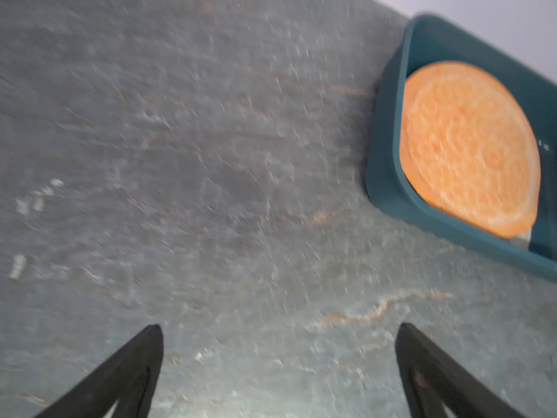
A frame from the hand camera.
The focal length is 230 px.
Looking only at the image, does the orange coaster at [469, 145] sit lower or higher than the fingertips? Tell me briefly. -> In the image, the orange coaster at [469, 145] appears higher than the fingertips.
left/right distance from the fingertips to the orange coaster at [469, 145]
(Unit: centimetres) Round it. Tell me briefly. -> 24 cm to the right, roughly.
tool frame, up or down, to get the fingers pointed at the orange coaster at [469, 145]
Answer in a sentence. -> Move up.
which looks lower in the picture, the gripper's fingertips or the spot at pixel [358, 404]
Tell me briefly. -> In the picture, the spot at pixel [358, 404] appears lower than the gripper's fingertips.
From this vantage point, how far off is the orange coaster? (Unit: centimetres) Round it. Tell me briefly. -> 28 cm or so.
